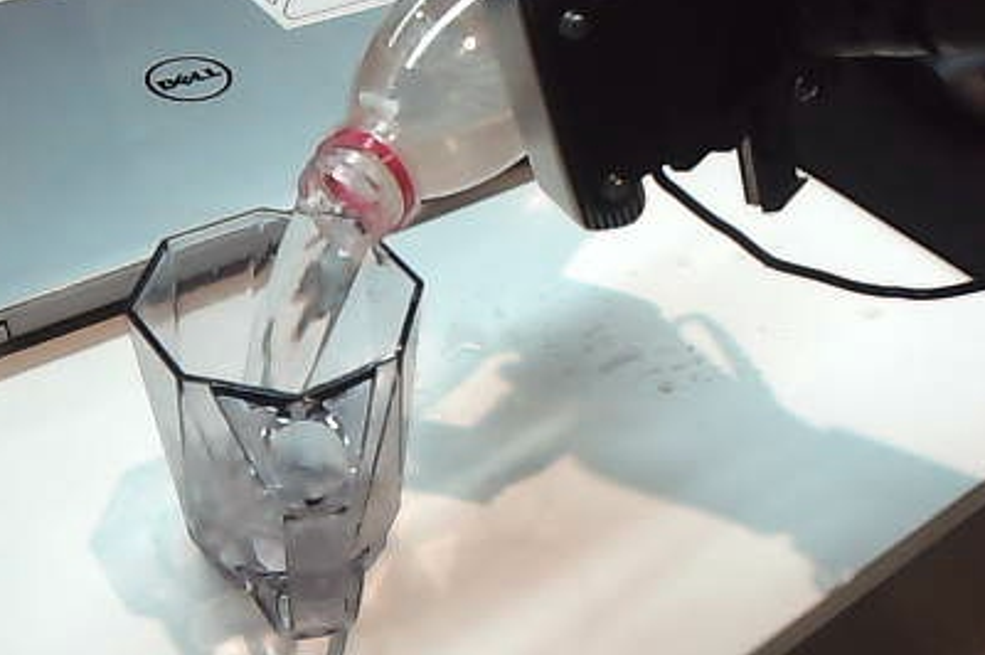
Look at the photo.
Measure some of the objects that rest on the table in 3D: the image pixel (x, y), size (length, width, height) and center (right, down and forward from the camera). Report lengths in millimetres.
- clear drinking glass: [294, 496]; [85, 81, 104]; [-66, 36, 335] mm

